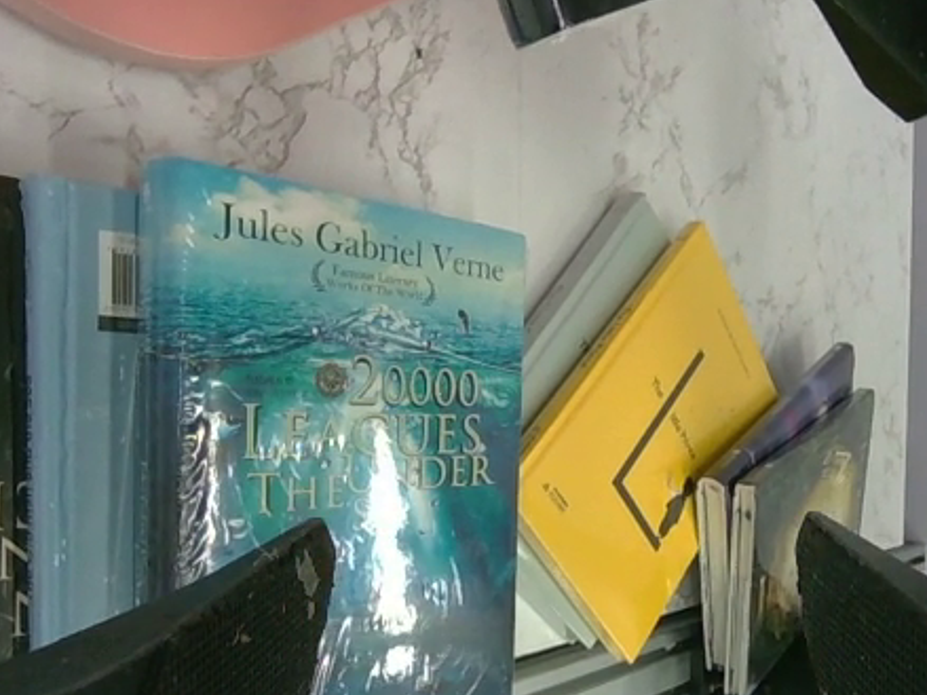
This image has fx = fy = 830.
Of the two sideways gaps around the pale blue book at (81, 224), is the gap to the left border the larger one?

no

Going to the pale blue book and then back again, does the gripper move rightward first, in the camera's view?

no

